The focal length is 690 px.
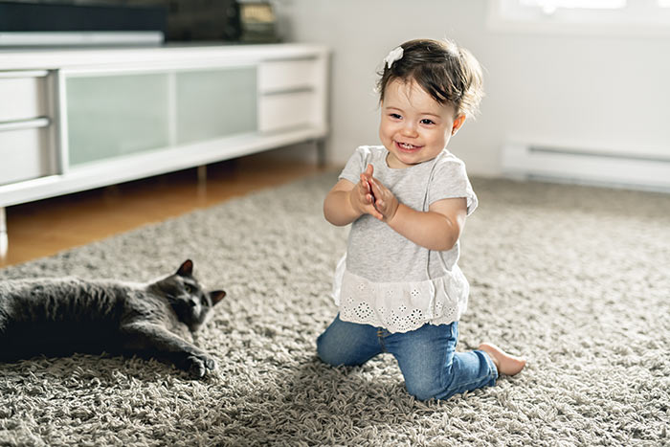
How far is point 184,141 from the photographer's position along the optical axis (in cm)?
285

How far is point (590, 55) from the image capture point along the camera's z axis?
3223 millimetres

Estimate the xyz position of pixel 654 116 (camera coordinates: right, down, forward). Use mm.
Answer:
(1460, -490, 3172)

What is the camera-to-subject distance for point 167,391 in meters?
1.25

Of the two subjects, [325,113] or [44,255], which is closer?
[44,255]

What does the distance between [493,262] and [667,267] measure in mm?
531

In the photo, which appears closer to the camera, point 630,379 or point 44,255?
point 630,379

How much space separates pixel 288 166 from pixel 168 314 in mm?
2385

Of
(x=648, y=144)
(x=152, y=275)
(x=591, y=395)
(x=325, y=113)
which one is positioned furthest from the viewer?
(x=325, y=113)

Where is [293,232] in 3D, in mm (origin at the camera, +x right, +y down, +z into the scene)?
(-144, 30, 2393)

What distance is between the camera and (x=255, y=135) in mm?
3277

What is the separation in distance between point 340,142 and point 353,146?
0.09 m

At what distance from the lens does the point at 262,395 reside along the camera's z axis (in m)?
1.26

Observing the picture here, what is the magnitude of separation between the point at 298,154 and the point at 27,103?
6.36 feet

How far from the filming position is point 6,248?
2115 millimetres

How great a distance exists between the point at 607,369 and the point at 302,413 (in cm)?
64

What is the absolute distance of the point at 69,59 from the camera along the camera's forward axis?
2.22 metres

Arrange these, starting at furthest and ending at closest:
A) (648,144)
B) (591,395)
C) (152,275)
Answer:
(648,144)
(152,275)
(591,395)

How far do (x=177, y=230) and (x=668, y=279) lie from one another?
155cm

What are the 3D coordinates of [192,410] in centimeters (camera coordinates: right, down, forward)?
(-24, 32, 119)

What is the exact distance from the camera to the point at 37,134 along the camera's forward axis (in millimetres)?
2189

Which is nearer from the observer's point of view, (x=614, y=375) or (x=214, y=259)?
(x=614, y=375)

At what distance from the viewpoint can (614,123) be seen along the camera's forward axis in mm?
3252
